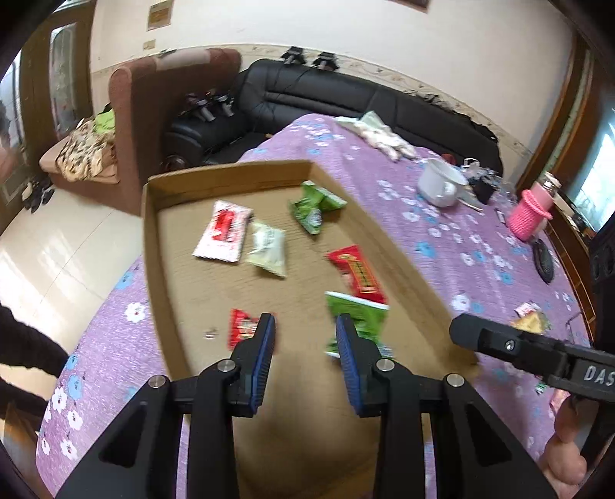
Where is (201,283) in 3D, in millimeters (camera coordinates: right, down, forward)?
(-87, 21, 182)

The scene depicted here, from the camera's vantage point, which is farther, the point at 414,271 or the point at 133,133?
the point at 133,133

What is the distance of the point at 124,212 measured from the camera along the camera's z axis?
1188 mm

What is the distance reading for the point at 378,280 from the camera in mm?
234

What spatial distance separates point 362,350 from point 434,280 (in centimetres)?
20.8

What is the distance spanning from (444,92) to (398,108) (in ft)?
1.492

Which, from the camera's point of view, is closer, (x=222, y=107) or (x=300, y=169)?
(x=300, y=169)

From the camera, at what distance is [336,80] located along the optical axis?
3.693 feet

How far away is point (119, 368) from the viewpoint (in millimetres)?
119

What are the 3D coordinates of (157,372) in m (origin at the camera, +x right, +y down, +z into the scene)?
(-0.106, 0.082, 0.129)

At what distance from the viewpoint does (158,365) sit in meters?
0.133

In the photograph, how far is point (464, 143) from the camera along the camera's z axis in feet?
3.805

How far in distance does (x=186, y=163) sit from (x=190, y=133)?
0.563 ft

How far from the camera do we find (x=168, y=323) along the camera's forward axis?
0.141 m

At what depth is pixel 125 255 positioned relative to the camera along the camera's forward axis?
1024 mm

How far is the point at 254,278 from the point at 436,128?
1.533 m
